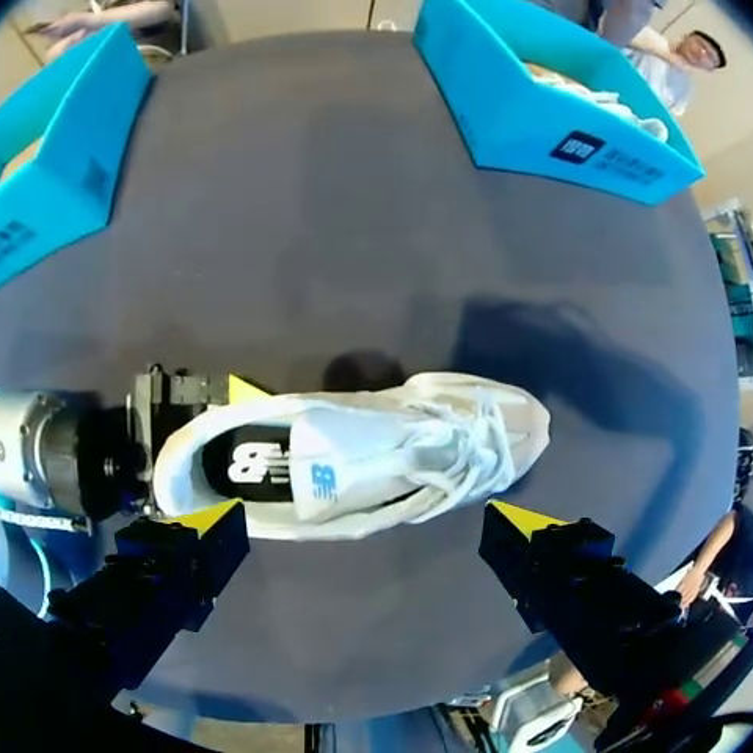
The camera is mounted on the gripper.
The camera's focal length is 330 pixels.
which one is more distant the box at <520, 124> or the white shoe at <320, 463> the box
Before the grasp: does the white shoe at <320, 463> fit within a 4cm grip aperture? nope
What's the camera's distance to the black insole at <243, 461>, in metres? 0.220m
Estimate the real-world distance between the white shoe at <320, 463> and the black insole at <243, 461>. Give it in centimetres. 7.6cm
